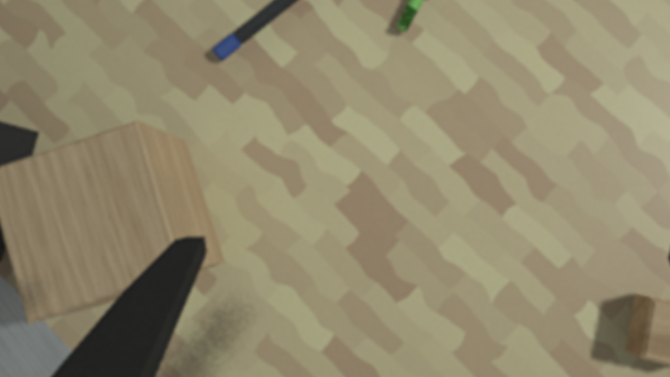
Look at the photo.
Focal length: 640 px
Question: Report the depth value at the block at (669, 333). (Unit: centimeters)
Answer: 24.6 centimeters

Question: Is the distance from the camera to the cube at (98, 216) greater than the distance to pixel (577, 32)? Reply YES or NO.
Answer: NO

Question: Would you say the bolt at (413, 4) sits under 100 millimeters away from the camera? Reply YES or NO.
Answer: NO

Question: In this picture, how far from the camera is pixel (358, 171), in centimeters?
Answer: 28.3 centimeters

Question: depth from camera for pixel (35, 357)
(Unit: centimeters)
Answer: 29.2 centimeters

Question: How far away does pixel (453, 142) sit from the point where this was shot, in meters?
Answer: 0.280 meters

